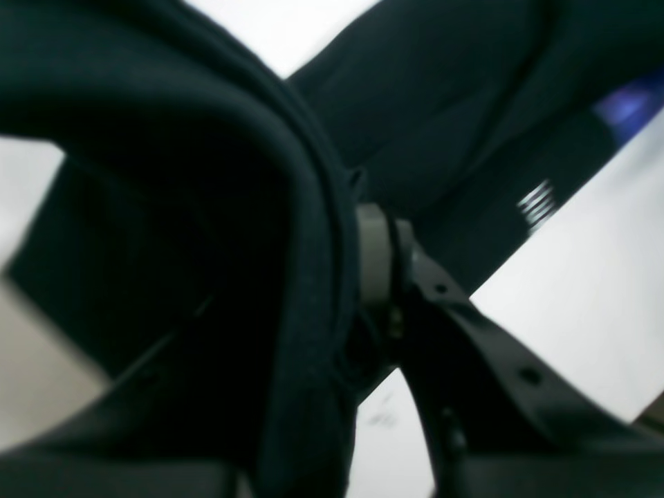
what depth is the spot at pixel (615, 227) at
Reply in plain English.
Its depth is about 20.5 centimetres.
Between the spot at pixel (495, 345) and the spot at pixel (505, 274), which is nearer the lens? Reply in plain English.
The spot at pixel (495, 345) is nearer.
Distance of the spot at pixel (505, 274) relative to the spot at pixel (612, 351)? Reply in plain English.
roughly 7.4 centimetres
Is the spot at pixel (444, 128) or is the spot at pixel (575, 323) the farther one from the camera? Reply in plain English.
Looks like the spot at pixel (575, 323).
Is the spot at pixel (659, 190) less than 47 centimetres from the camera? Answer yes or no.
yes
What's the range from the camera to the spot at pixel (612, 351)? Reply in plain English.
Looks like 19.9 centimetres.
